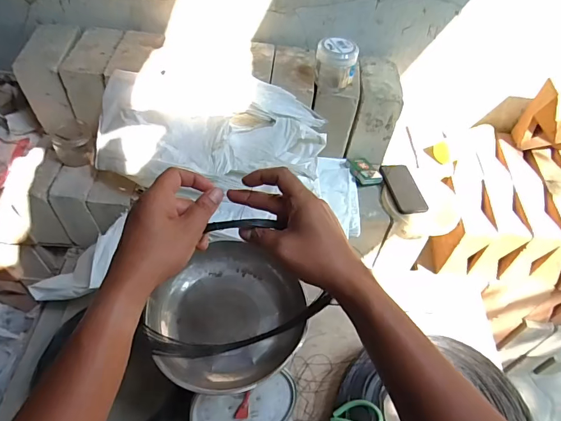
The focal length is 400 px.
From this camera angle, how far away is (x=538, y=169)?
1141mm

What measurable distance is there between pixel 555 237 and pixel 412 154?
39.7 cm

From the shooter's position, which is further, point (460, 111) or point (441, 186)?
point (460, 111)

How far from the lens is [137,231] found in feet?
1.209

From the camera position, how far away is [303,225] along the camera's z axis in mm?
386

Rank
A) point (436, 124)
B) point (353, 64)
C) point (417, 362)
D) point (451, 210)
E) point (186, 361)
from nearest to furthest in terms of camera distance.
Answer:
point (417, 362) < point (186, 361) < point (353, 64) < point (451, 210) < point (436, 124)

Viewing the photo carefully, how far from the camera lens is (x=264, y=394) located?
2.312ft

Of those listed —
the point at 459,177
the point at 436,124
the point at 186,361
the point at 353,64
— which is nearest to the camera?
the point at 186,361

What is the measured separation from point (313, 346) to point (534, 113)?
902 millimetres

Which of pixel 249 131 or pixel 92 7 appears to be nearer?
pixel 249 131

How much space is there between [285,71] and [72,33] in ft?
1.850

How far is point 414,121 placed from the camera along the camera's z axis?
3.952ft

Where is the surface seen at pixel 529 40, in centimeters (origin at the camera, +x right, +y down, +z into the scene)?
(71.0, -48.6, 113.4)

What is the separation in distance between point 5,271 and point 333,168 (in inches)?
39.46

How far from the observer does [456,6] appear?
1.000m

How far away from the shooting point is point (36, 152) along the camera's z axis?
1.010 meters

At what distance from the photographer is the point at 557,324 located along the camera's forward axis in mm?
1263

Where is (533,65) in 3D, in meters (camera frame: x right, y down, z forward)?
(0.727, -0.417, 1.143)

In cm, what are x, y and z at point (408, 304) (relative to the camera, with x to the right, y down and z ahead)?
(32.6, 24.0, 101.5)

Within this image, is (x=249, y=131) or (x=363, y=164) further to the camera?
(x=363, y=164)

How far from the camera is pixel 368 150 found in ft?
3.435

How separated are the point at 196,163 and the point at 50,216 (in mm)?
420

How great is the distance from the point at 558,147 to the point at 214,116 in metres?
1.010
